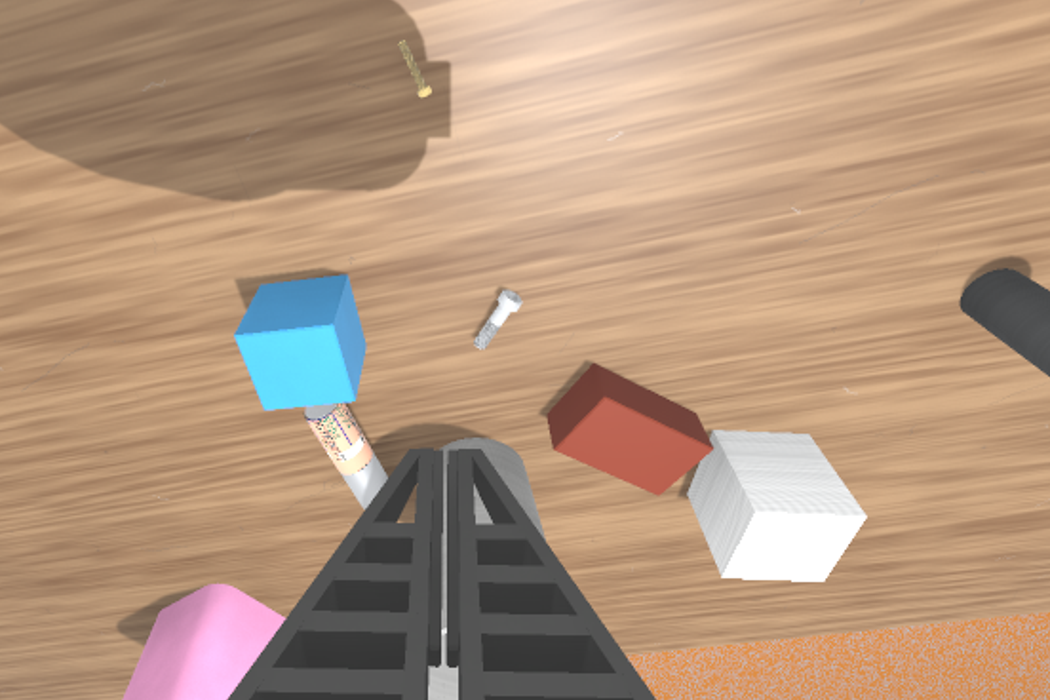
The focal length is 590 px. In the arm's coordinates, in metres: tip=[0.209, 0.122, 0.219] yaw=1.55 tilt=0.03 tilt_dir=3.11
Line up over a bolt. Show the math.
Bolt: at (413, 69)
Where the gripper would land: (448, 172)
Gap right in the picture ≈ -0.011 m
Gap up in the picture ≈ 0.036 m
Picture right, in the arm's axes = (cos(yaw), sin(yaw)) = (cos(1.55), sin(1.55)) = (0.021, 1.000)
Picture up, in the arm's axes = (-sin(yaw), cos(yaw)) = (-1.000, 0.021)
Move = gap right × picture right + gap up × picture up = -0.011 × (0.021, 1.000) + 0.036 × (-1.000, 0.021) = (-0.036, -0.010) m
Target = tip + move = (0.209, 0.122) + (-0.036, -0.010) = (0.173, 0.112) m
Distance to move = √((-0.036)² + (-0.010)²) = 0.037 m
Lined up already (within 0.02 m)? 0.037 ≥ 0.02, so no
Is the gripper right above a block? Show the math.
Block: at (303, 343)
Where the gripper would land: (448, 172)
Gap right in the picture ≈ -0.051 m
Gap up in the picture ≈ -0.052 m
Picture right, in the arm's axes = (cos(yaw), sin(yaw)) = (cos(1.55), sin(1.55)) = (0.021, 1.000)
Picture up, in the arm's axes = (-sin(yaw), cos(yaw)) = (-1.000, 0.021)
Move = gap right × picture right + gap up × picture up = -0.051 × (0.021, 1.000) + (-0.052) × (-1.000, 0.021) = (0.051, -0.052) m
Target = tip + move = (0.209, 0.122) + (0.051, -0.052) = (0.260, 0.070) m
Distance to move = √(0.051² + (-0.052)²) = 0.073 m
Lined up (within 0.02 m)? 0.073 ≥ 0.02, so no
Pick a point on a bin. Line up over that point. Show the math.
Bin: at (187, 678)
Where the gripper would land: (448, 172)
Gap right in the picture ≈ -0.135 m
Gap up in the picture ≈ -0.263 m
Picture right, in the arm's axes = (cos(yaw), sin(yaw)) = (cos(1.55), sin(1.55)) = (0.021, 1.000)
Picture up, in the arm's axes = (-sin(yaw), cos(yaw)) = (-1.000, 0.021)
Move = gap right × picture right + gap up × picture up = -0.135 × (0.021, 1.000) + (-0.263) × (-1.000, 0.021) = (0.260, -0.141) m
Target = tip + move = (0.209, 0.122) + (0.260, -0.141) = (0.469, -0.019) m
Distance to move = √(0.260² + (-0.141)²) = 0.296 m
Lined up already (within 0.02 m)? 0.296 ≥ 0.02, so no
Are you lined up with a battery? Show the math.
Battery: at (347, 449)
Where the gripper would land: (448, 172)
Gap right in the picture ≈ -0.044 m
Gap up in the picture ≈ -0.127 m
Picture right, in the arm's axes = (cos(yaw), sin(yaw)) = (cos(1.55), sin(1.55)) = (0.021, 1.000)
Picture up, in the arm's axes = (-sin(yaw), cos(yaw)) = (-1.000, 0.021)
Move = gap right × picture right + gap up × picture up = -0.044 × (0.021, 1.000) + (-0.127) × (-1.000, 0.021) = (0.126, -0.047) m
Target = tip + move = (0.209, 0.122) + (0.126, -0.047) = (0.335, 0.075) m
Distance to move = √(0.126² + (-0.047)²) = 0.134 m
Lined up (within 0.02 m)? 0.134 ≥ 0.02, so no
